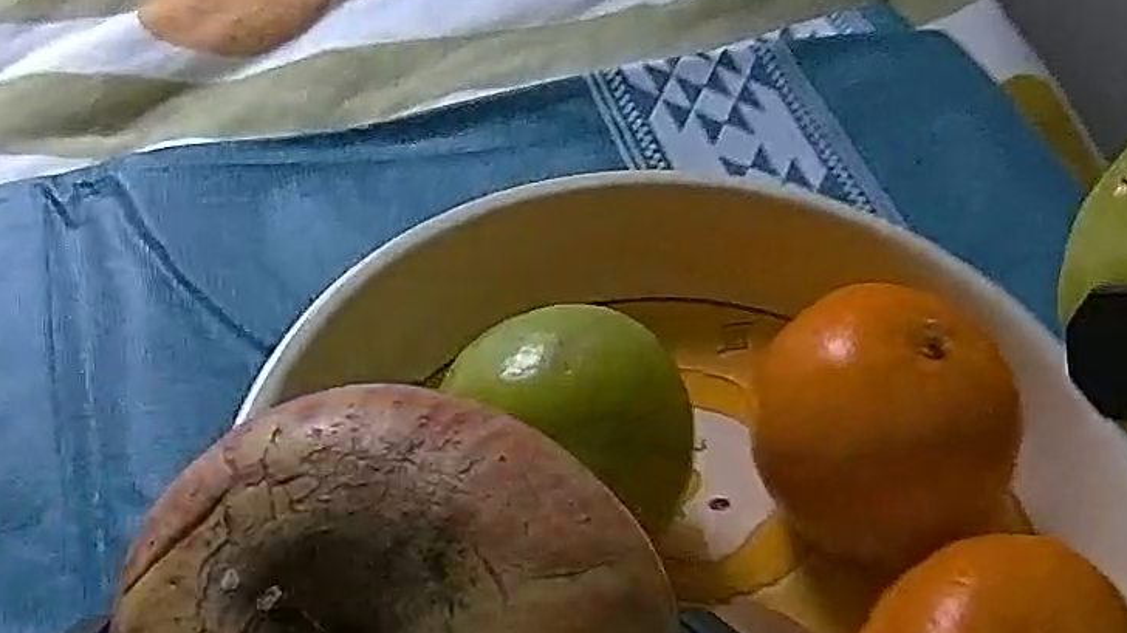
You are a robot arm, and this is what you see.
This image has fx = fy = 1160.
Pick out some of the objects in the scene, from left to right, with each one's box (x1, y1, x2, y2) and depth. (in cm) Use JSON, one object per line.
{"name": "green lime", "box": [440, 305, 695, 534], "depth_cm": 21.0}
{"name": "orange fruit", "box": [751, 282, 1022, 571], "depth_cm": 20.8}

